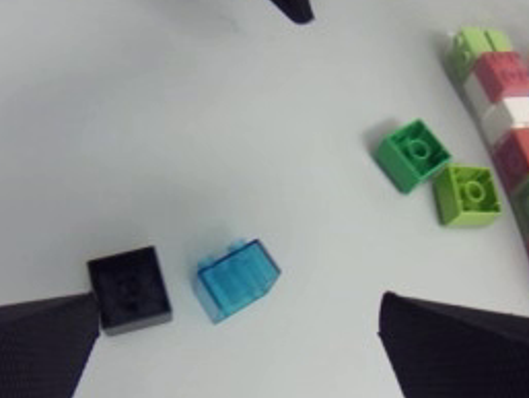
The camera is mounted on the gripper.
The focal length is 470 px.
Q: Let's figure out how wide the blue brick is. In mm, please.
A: 24 millimetres
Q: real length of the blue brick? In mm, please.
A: 36 millimetres
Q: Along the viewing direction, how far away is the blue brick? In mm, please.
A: 199 millimetres
